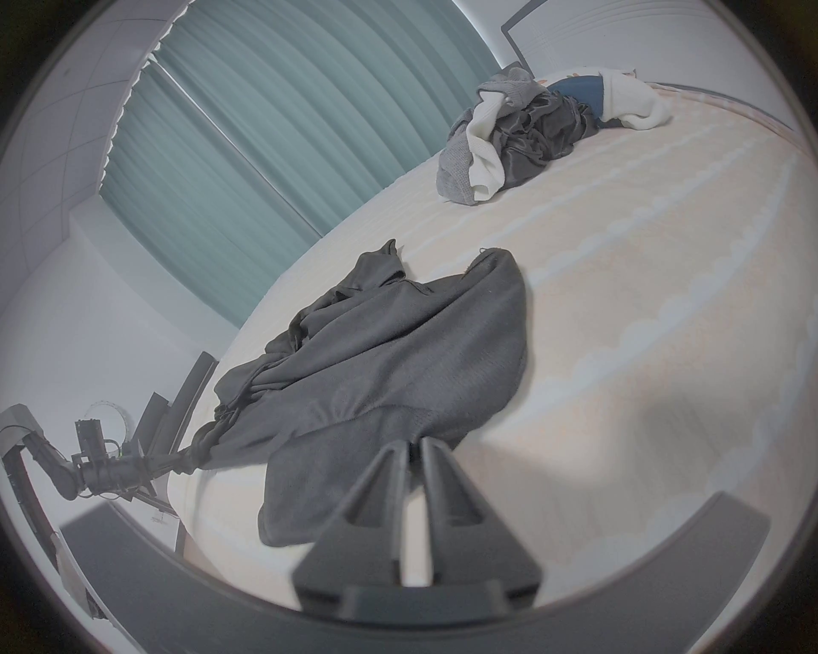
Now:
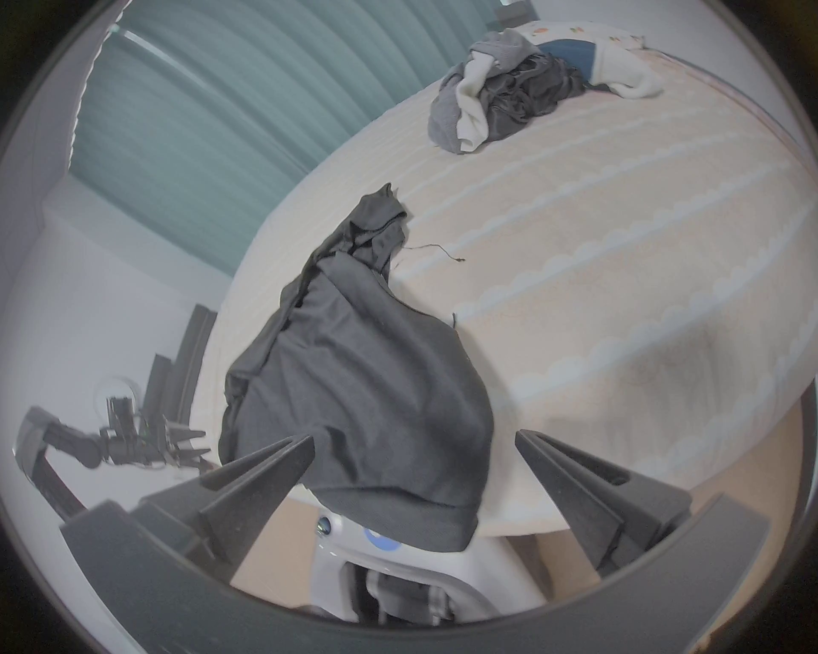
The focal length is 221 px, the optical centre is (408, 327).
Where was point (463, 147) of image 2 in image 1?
[477, 196]
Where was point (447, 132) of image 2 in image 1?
[459, 180]
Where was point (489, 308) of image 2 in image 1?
[540, 417]
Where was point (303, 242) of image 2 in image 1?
[300, 304]
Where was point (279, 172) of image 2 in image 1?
[295, 234]
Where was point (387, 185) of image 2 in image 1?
[391, 242]
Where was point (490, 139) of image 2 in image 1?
[506, 186]
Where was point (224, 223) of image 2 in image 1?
[239, 277]
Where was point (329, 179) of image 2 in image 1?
[337, 241]
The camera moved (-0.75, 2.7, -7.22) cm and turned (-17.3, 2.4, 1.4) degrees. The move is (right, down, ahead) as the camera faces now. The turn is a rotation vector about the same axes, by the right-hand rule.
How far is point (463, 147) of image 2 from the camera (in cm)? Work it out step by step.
Match in image 1: (477, 196)
Lens distortion: too large to triangulate
Depth by eye ~ 26.7 cm
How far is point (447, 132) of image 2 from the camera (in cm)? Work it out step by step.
Match in image 1: (459, 180)
Lens distortion: too large to triangulate
Depth by eye ~ 26.1 cm
